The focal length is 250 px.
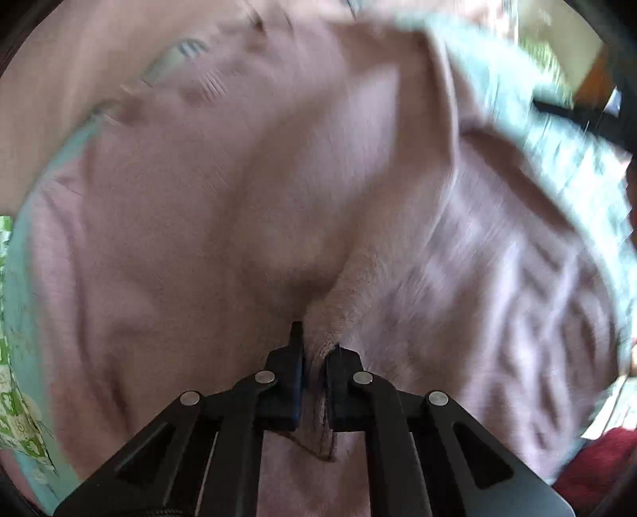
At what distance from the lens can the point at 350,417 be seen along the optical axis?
0.064 meters

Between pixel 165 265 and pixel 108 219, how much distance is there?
0.067 metres

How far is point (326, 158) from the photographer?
132mm

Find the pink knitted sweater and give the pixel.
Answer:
(239,206)

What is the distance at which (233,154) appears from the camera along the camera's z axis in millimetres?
142

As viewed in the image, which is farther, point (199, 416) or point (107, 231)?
point (107, 231)

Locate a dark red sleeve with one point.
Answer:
(593, 473)

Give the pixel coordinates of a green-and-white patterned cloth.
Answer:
(12,358)

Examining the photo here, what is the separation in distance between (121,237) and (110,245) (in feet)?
0.038

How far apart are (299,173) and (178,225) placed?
0.267 ft

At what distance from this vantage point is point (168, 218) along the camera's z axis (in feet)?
0.444

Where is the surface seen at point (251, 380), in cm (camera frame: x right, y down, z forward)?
(-2.2, 3.9, 7.6)

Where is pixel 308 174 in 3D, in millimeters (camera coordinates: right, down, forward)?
(-4, -52, 131)

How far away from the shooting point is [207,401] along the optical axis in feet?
0.221

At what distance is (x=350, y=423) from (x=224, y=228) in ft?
0.394

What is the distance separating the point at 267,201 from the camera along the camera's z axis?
133 mm

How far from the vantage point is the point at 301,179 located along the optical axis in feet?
0.430

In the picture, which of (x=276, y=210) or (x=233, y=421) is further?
(x=276, y=210)

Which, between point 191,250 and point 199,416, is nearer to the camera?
point 199,416

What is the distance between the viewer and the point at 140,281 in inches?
5.04
